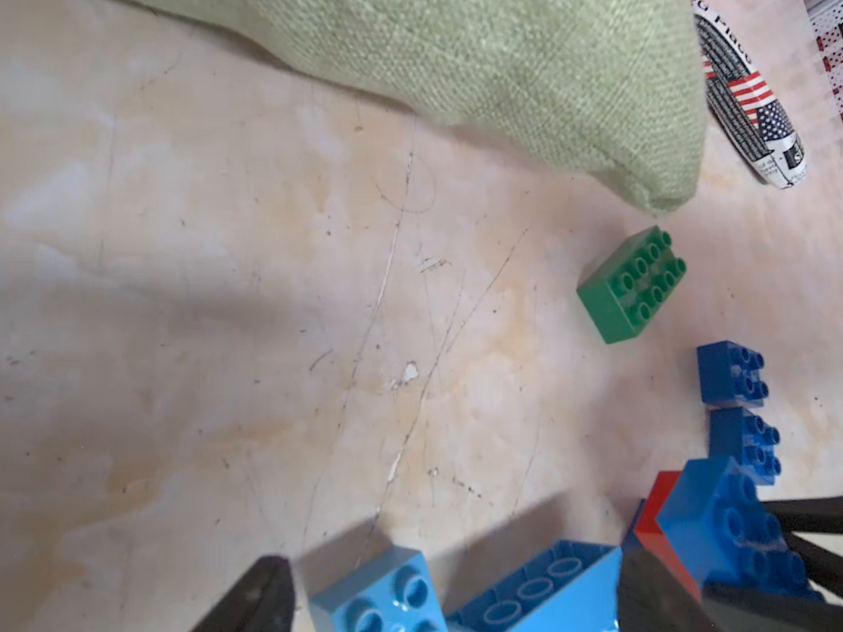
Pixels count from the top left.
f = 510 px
1. With respect to the green brick at (x=624, y=291), does a rightward slide of the gripper in the camera image move it away from it or toward it?
Toward it.
2. If the left and right halves of the photo were swapped, would the green brick at (x=624, y=291) end up in the right half?
No.
3. Reading the photo as a north-up map, which of the green brick at (x=624, y=291) or the blue block at (x=533, y=625) would you reach first when walking in from its southern edge?
The blue block.
